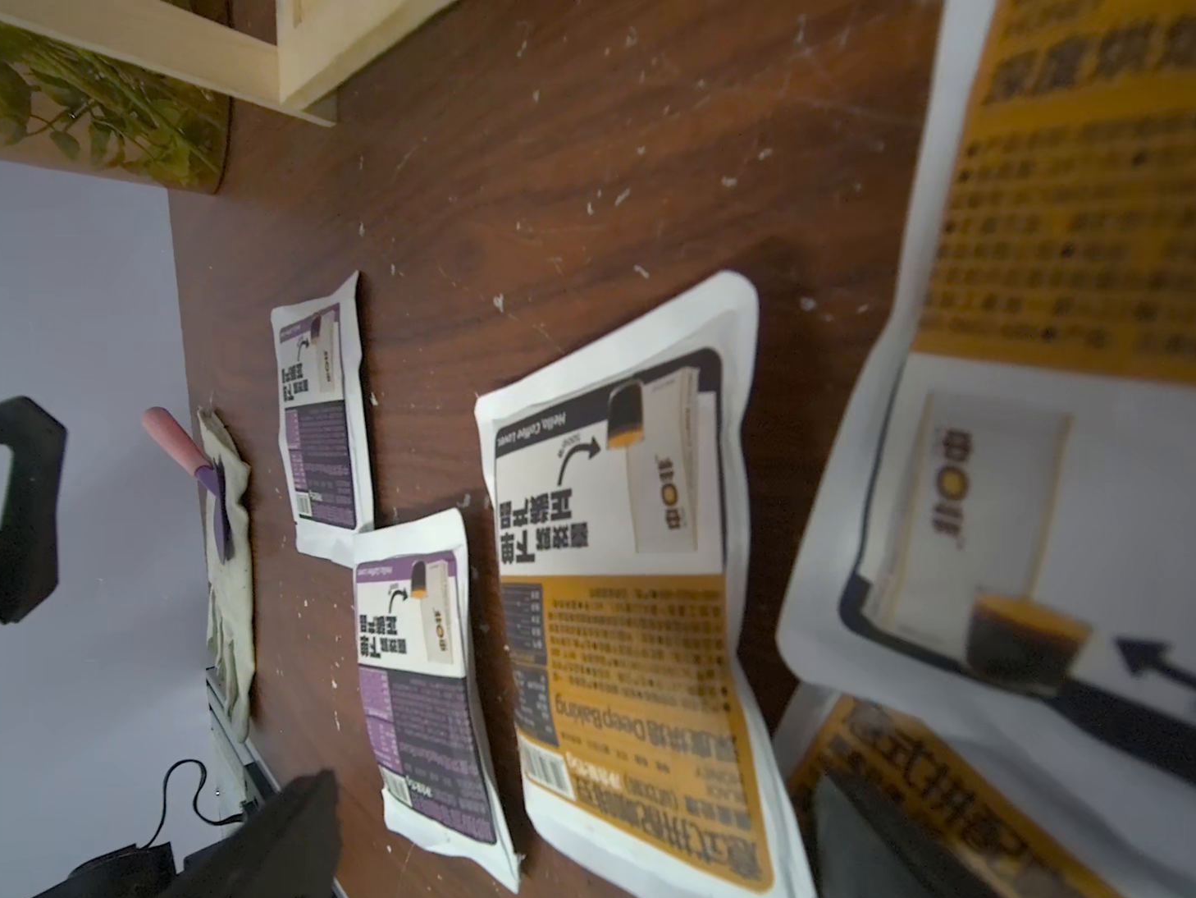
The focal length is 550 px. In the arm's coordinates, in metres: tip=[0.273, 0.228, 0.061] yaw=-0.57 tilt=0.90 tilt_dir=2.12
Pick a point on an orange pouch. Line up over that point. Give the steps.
Orange pouch: at (634, 648)
Going straight down, the gripper lands at: (657, 747)
Error right in the picture ≈ -0.007 m
Error up in the picture ≈ 0.018 m
Picture right, in the arm's axes = (cos(yaw), sin(yaw)) = (cos(-0.57), sin(-0.57)) = (0.842, -0.540)
Picture up, in the arm's axes = (-sin(yaw), cos(yaw)) = (0.540, 0.842)
Move = error right * picture right + error up * picture up = -0.007 * (0.842, -0.540) + 0.018 * (0.540, 0.842) = (0.004, 0.019) m
Goal = tip + move = (0.273, 0.228) + (0.004, 0.019) = (0.277, 0.247) m
Distance to move = sqrt(0.004^2 + 0.019^2) = 0.019 m
Lined up already (within 0.02 m)? 0.019 < 0.02, so yes
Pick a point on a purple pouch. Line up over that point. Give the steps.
Purple pouch: at (431, 683)
Going straight down, the gripper lands at: (657, 747)
Error right in the picture ≈ -0.105 m
Error up in the picture ≈ -0.026 m (measured in the arm's xy plane; from this camera angle, the point appears above the landing spot)
Picture right, in the arm's axes = (cos(yaw), sin(yaw)) = (cos(-0.57), sin(-0.57)) = (0.842, -0.540)
Picture up, in the arm's axes = (-sin(yaw), cos(yaw)) = (0.540, 0.842)
Move = error right * picture right + error up * picture up = -0.105 * (0.842, -0.540) + (-0.026) * (0.540, 0.842) = (-0.102, 0.035) m
Goal = tip + move = (0.273, 0.228) + (-0.102, 0.035) = (0.171, 0.263) m
Distance to move = sqrt((-0.102)^2 + 0.035^2) = 0.108 m
Lined up already (within 0.02 m)? 0.108 >= 0.02, so no
